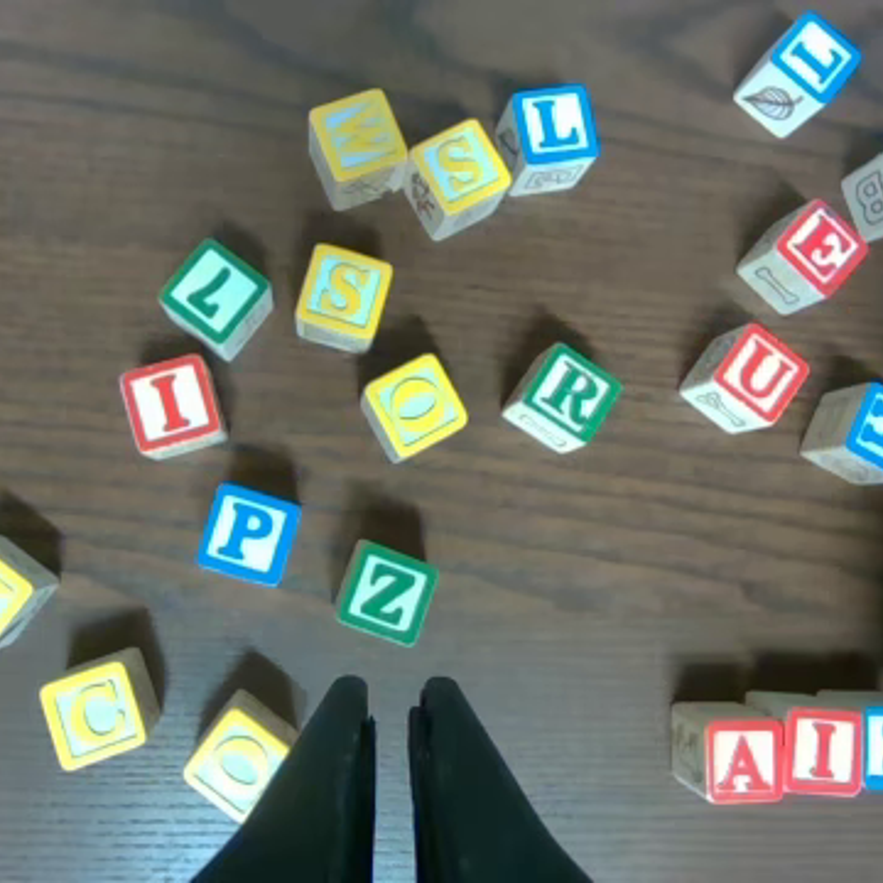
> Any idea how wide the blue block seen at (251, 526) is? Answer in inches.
roughly 1.2 in
